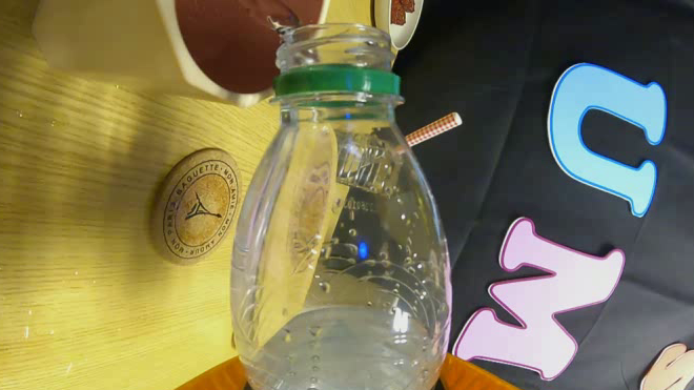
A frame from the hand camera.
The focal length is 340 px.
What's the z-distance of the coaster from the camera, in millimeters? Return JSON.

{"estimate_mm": 240}

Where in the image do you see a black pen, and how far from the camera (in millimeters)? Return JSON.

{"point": null, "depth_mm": null}

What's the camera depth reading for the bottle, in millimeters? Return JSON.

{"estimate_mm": 78}

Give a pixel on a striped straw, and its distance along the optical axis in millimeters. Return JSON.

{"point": [433, 127], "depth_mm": 321}

